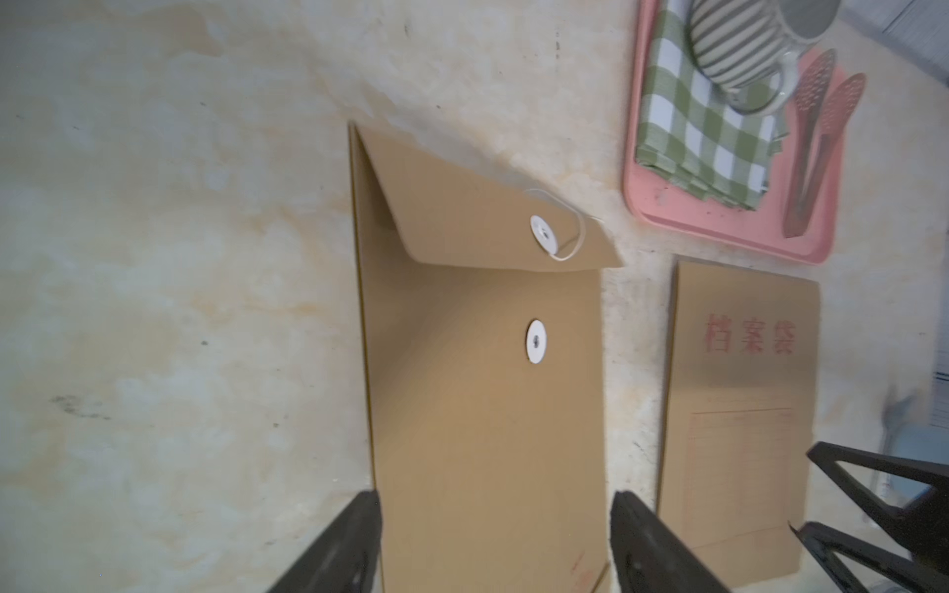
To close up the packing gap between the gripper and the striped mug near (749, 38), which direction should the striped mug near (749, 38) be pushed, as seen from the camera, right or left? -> left
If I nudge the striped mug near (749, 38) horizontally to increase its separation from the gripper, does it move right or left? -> right
